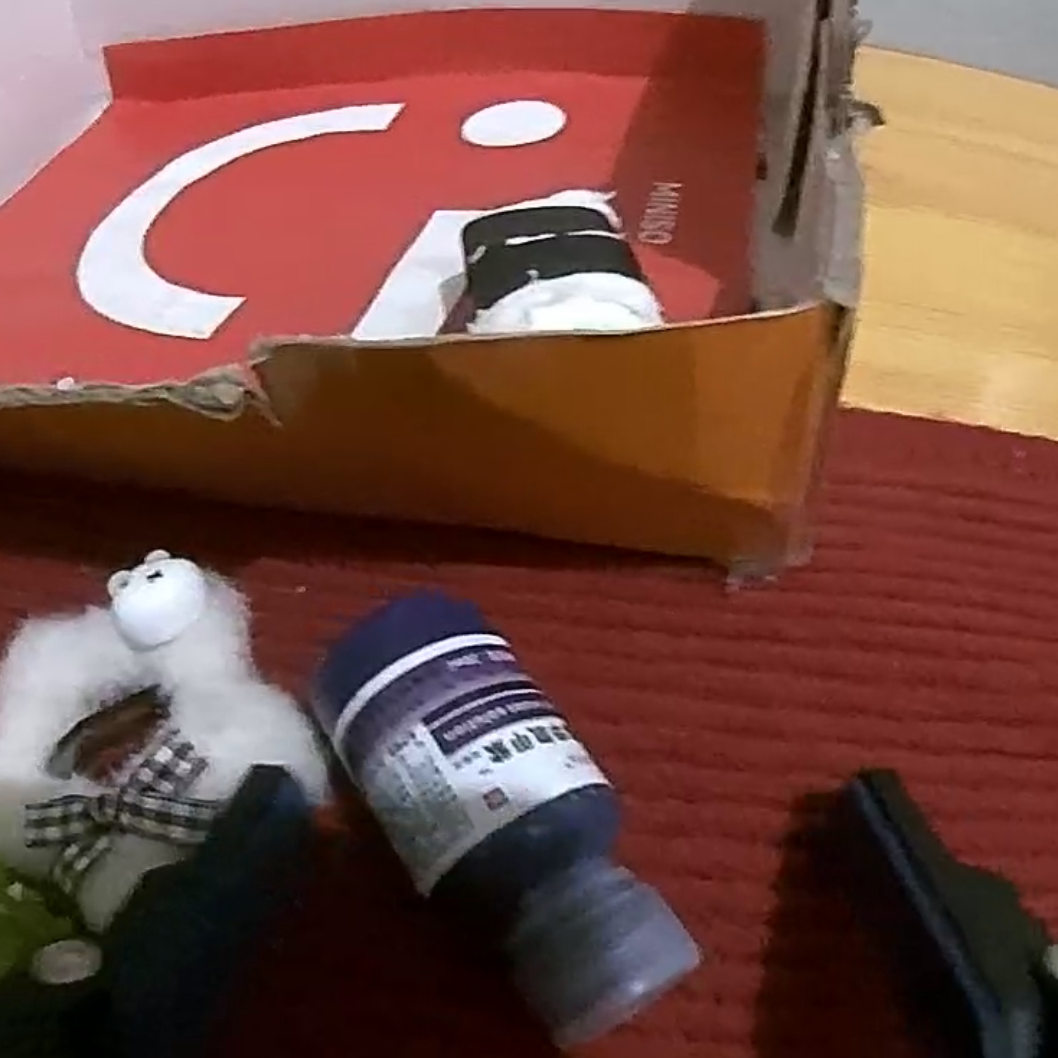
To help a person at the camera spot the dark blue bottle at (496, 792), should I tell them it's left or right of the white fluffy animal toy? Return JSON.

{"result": "right"}

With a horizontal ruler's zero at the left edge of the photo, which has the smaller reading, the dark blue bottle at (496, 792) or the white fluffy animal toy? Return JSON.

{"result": "the white fluffy animal toy"}

